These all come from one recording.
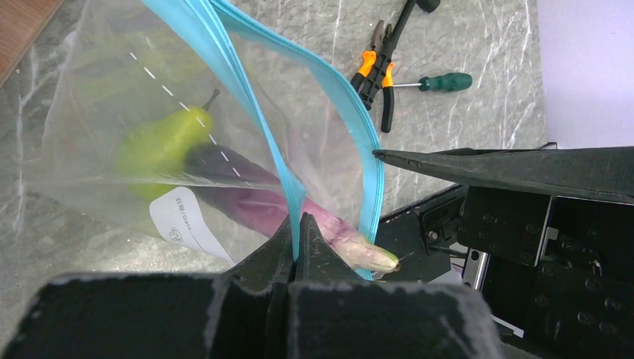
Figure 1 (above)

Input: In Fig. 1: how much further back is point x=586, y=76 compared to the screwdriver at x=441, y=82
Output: 104 millimeters
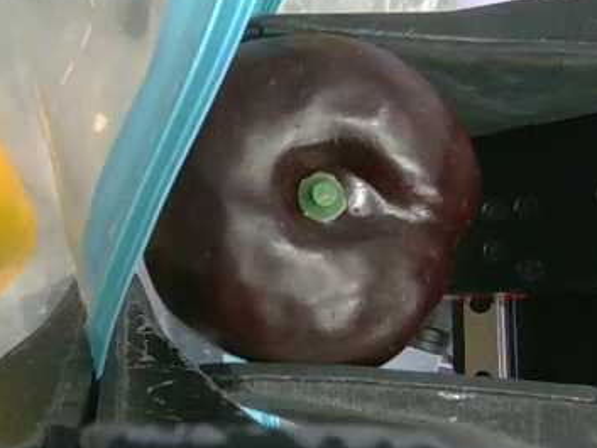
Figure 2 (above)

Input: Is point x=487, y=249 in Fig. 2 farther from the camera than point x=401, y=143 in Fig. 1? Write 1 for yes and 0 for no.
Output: 0
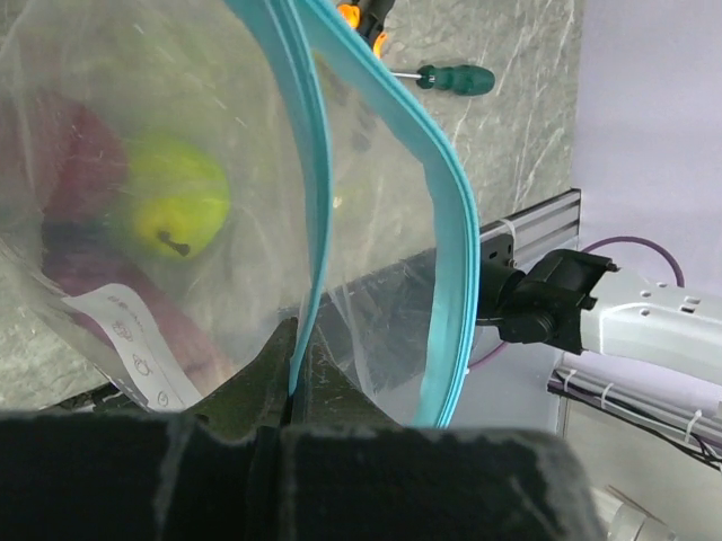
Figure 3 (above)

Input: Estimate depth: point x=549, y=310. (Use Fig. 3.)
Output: 439 millimeters
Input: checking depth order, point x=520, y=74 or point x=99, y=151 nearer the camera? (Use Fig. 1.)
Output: point x=99, y=151
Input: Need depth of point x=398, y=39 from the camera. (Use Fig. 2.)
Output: 142 millimeters
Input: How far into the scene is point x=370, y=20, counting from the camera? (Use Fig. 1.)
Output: 412 millimeters
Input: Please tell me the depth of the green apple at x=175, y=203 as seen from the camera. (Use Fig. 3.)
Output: 282 millimeters
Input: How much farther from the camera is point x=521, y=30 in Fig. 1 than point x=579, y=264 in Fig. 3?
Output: 106 millimeters
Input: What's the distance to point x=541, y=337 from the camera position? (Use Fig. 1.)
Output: 151 millimeters
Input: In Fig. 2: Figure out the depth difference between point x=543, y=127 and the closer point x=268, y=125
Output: 57 millimeters
